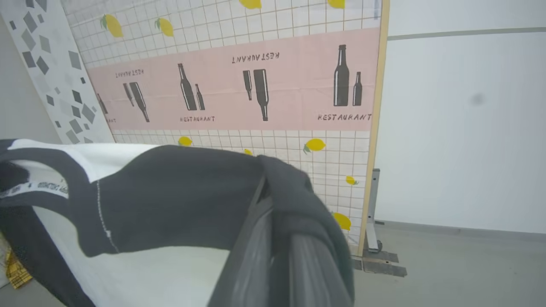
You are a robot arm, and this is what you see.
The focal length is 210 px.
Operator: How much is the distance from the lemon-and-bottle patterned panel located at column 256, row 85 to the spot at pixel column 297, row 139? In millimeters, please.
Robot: 251
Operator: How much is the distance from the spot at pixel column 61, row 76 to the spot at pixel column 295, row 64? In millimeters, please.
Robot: 1222
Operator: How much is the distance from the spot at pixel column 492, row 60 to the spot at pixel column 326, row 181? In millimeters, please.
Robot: 690
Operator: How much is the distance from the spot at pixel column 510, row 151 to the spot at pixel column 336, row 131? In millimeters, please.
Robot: 675
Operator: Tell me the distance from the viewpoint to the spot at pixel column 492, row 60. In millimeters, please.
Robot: 671
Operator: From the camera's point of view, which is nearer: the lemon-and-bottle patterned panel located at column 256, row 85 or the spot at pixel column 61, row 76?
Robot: lemon-and-bottle patterned panel located at column 256, row 85
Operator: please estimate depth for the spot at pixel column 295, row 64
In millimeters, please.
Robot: 697
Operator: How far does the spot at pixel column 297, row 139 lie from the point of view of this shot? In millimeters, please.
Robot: 804
